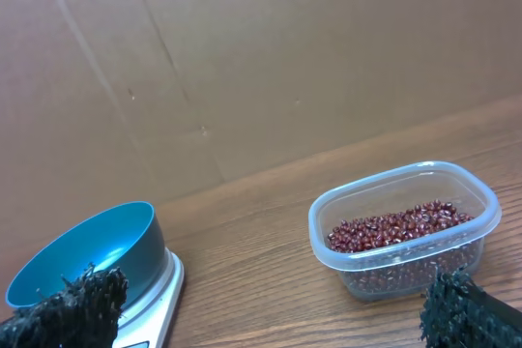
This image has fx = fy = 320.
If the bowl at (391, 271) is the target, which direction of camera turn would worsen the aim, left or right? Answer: left
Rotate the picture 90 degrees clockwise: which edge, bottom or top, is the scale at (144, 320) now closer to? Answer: top
